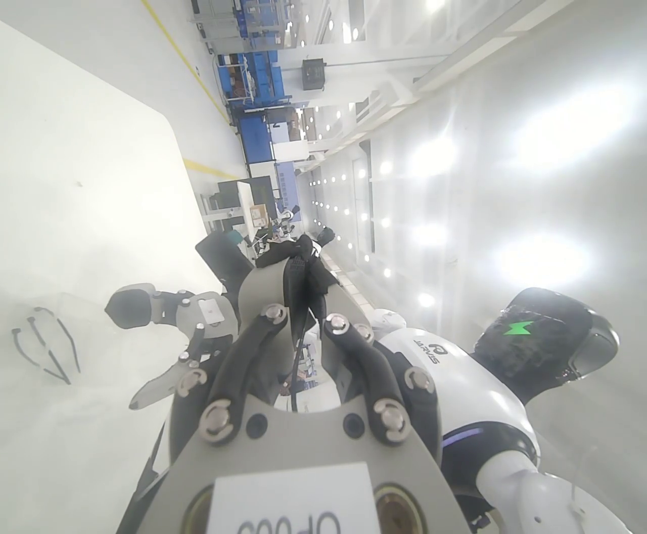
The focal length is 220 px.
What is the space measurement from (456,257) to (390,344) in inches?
162.20

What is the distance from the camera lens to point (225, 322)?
0.266 m

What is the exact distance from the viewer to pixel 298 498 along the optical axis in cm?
4.5

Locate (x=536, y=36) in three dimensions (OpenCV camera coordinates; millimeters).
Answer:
(2521, -2560, 2525)

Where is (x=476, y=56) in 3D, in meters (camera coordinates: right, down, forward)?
(2.335, -2.950, 3.187)

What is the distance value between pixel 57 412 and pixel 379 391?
36.9 centimetres

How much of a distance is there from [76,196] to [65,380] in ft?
0.800

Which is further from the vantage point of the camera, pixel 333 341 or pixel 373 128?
pixel 373 128

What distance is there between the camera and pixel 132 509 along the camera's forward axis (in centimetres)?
31.3

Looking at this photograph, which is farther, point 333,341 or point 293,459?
point 333,341

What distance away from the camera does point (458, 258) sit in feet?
12.732

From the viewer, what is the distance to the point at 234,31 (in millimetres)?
3913

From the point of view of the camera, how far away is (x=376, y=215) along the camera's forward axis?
231.16 inches

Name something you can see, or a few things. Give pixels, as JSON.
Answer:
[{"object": "zip ties", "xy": [46, 348]}]

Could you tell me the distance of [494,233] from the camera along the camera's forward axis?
10.793ft

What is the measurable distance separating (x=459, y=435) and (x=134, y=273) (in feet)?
2.037

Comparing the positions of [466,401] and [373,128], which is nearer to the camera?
[466,401]

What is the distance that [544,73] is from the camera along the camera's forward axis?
8.207 ft
